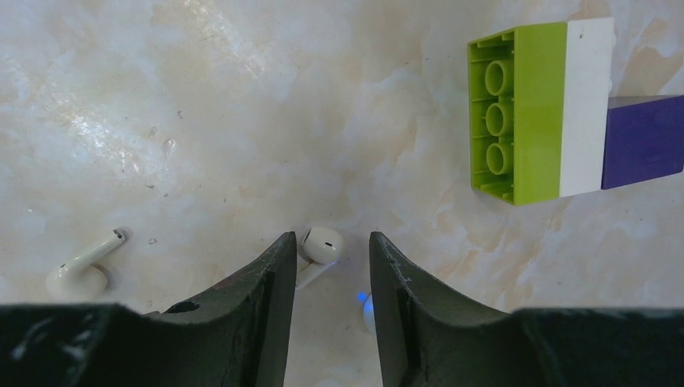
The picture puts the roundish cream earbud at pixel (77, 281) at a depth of 0.13 metres.
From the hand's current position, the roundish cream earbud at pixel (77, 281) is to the left.
